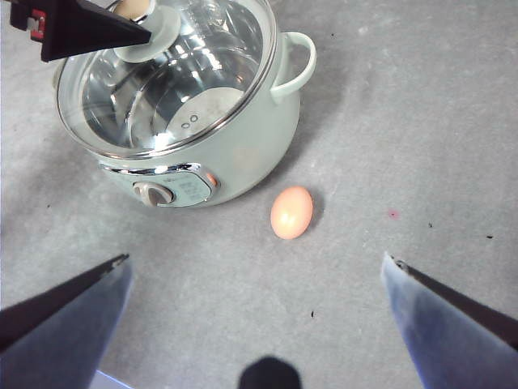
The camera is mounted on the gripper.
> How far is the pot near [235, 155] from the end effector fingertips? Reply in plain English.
The fingertips are 23.1 cm from the pot.
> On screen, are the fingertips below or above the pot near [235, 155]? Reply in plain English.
The fingertips appear below the pot near [235, 155] in the picture.
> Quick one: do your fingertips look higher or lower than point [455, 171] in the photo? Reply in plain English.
The fingertips are lower in the photo.
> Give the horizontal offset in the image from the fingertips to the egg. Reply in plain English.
It's 2.8 cm right.
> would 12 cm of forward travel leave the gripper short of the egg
Yes.
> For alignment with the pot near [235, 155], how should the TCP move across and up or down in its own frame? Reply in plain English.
Move 2.8 cm left and 2.1 cm down.
